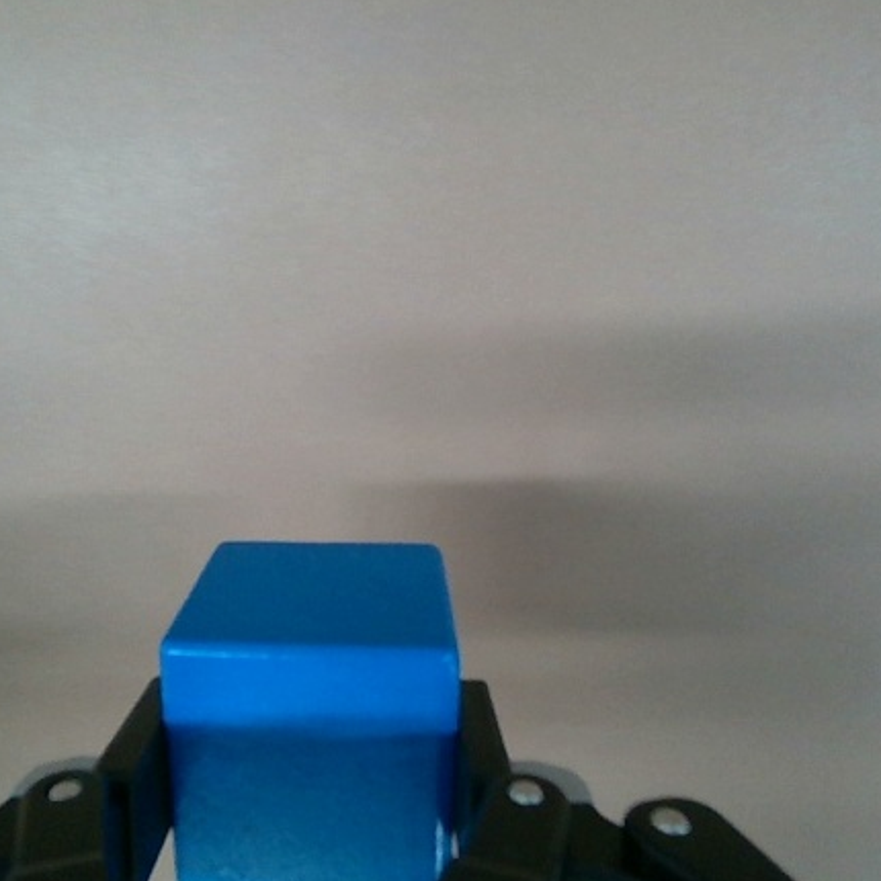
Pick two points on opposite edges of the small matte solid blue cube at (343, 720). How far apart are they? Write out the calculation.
Actual size ≈ 4.9 cm
Endpoints: (164, 720), (457, 720)
Apparent size = 457 - 164 = 293 px
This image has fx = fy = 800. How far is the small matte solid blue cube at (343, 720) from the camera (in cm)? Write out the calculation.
Depth = focal length · actual size / apparent size = 800 · 4.9 / 293 = 13.4 cm
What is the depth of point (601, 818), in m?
0.116
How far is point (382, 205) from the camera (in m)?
0.274
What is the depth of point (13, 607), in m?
0.314
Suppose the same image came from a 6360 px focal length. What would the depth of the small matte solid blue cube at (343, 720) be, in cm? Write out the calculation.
Depth = focal length · actual size / apparent size = 6360 · 4.9 / 293 = 106.4 cm
